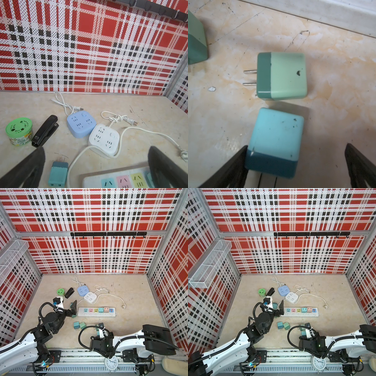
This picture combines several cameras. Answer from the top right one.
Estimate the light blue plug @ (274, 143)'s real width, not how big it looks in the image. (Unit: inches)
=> 1.5 inches
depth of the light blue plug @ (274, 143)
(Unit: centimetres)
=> 8.1 centimetres
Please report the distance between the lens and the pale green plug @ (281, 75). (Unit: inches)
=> 3.7 inches
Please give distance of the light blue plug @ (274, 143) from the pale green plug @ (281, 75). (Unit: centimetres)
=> 5.2 centimetres
